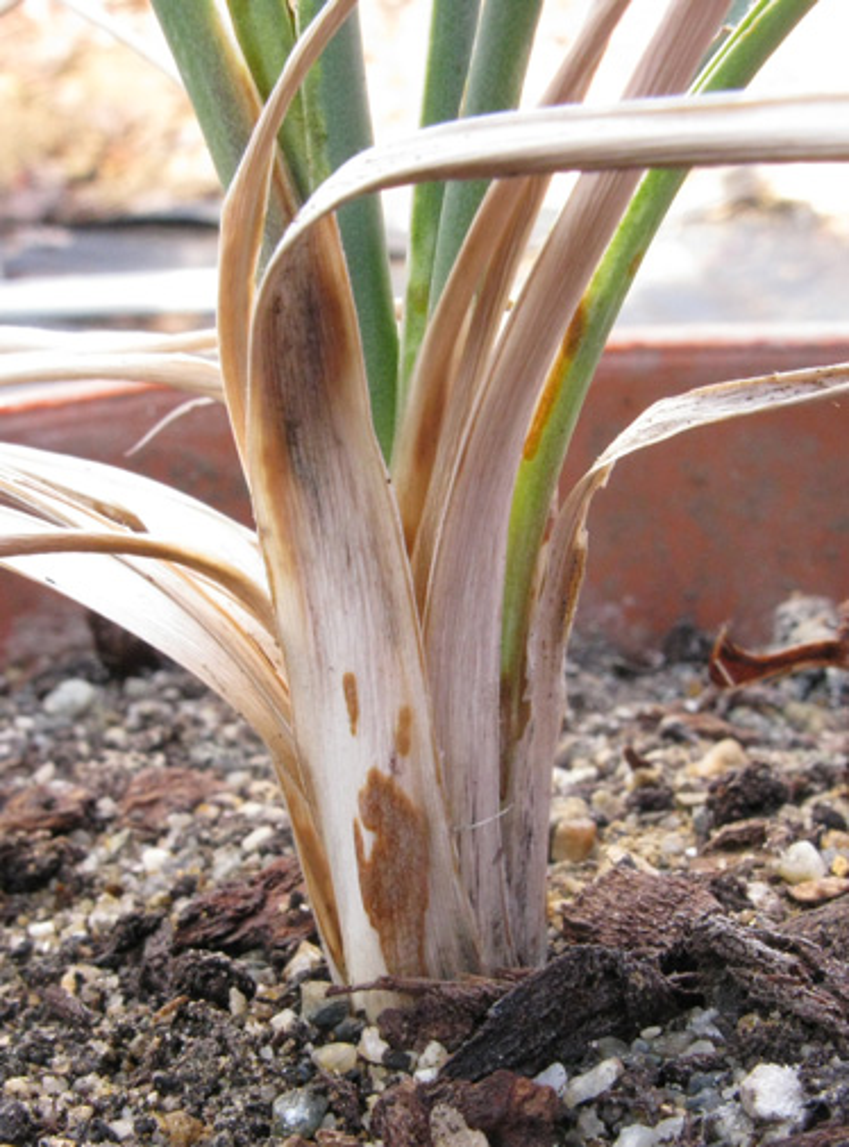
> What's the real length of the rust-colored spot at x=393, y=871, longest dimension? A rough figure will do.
2 centimeters.
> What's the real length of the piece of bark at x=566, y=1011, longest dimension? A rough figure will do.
3 centimeters.
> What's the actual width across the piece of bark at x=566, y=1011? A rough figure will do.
1 centimeter.
